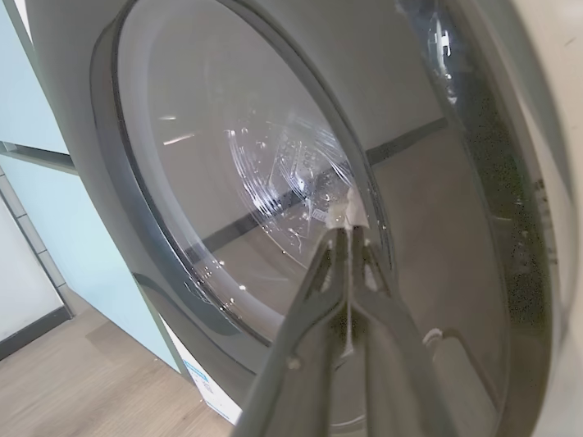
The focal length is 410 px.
> What's the extra depth of the spot at pixel x=83, y=366 beyond the spot at pixel x=94, y=412, in inches? Answer in JSON.
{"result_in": 5.0}
> Along the viewing direction, how far away is the spot at pixel x=577, y=254, in inches? Answer in JSON.
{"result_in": 6.1}
> need distance the spot at pixel x=94, y=412 to the spot at pixel x=577, y=254
I need it in inches. Answer in JSON.
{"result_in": 36.0}
> is the spot at pixel x=147, y=389 behind the spot at pixel x=64, y=187 depth-wise
Answer in JSON.
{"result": true}
> Depth reading at the spot at pixel x=72, y=202, in inches? Answer in JSON.
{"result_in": 25.2}
> camera to the spot at pixel x=117, y=434 distance pls
I need it in inches. Answer in JSON.
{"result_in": 30.8}
> Now find how far the spot at pixel x=147, y=389 is from the spot at pixel x=72, y=202. I need it in inches. Answer in JSON.
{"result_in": 16.6}
